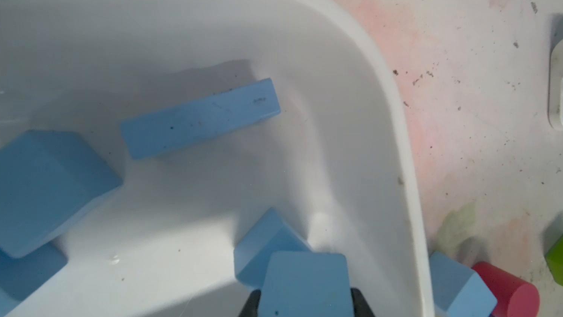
[request] Estimate how far from the lens the blue cube @ <464, 299> is.
[reply] approximately 150 millimeters
[request] Which ways, and how much each, should the gripper shift so its fingertips land on the red cylinder?
[reply] right: 135 millimeters; down: 62 millimeters; forward: 41 millimeters
[request] Please give the horizontal and the vertical move that line up the jaws with the blue cube @ <464, 299>.
[reply] right: 95 millimeters; down: 55 millimeters
